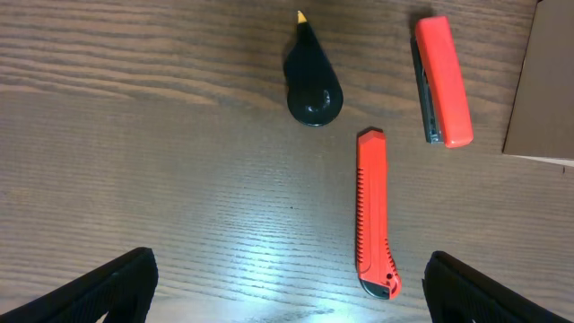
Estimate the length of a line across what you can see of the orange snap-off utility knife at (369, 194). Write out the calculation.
Physical size ≈ 14.5 cm
Edge pixels: (363, 134), (381, 298)
Size in pixels = √((381 − 363)² + (298 − 134)²) = 165 px
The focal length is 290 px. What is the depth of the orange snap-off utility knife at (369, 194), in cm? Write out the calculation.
Distance = focal length × physical size / size in pixels = 290 × 14.5 / 165 = 25.5 cm
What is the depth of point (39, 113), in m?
0.265
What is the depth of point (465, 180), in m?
0.262
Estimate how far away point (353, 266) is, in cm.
26.9
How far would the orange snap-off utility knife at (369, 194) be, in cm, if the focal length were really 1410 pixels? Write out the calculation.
Distance = focal length × physical size / size in pixels = 1410 × 14.5 / 165 = 123.9 cm
